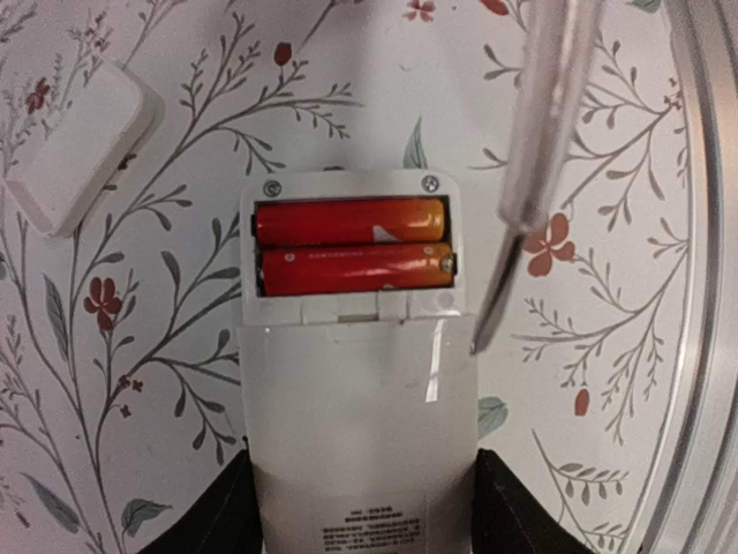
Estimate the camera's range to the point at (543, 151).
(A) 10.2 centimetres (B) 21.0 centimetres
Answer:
(A)
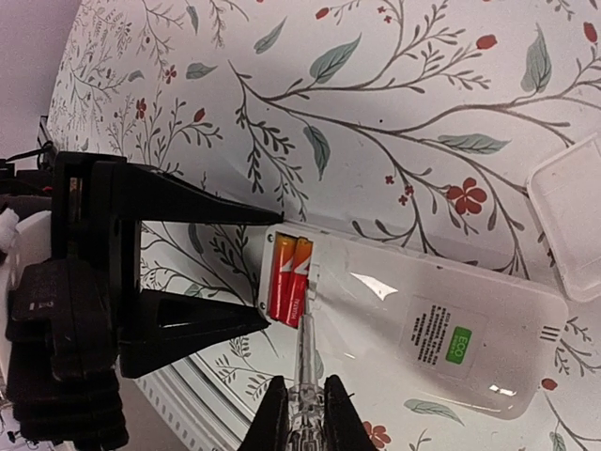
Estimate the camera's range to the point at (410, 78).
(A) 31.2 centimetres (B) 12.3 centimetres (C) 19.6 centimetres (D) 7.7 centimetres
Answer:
(B)
